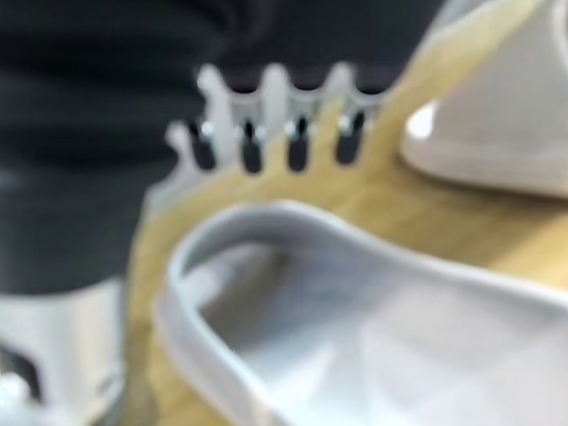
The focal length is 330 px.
Prompt: The spot at pixel column 482, row 374 further away than the spot at pixel column 480, row 145? Write 1 for yes and 0 for no.
Response: 0

Prompt: From the camera's point of view, is the spot at pixel column 561, row 18 or the spot at pixel column 250, row 45 farther away?
Response: The spot at pixel column 561, row 18, I'd say.

Prompt: Measure the spot at pixel column 387, row 346 to the spot at pixel column 119, row 349, straight line. Give it in cm.
Response: My estimate is 11.7 cm.

Prompt: What distance separates the spot at pixel column 545, row 362 from the camera (cm)?
Response: 11.8 cm, roughly.

Prompt: Which of these two is further from the camera: the spot at pixel column 387, row 346, the spot at pixel column 119, row 349?
Response: It would be the spot at pixel column 387, row 346.

Prompt: dist the spot at pixel column 561, row 18 to the spot at pixel column 545, row 362 (cm)?
Response: 15.4 cm

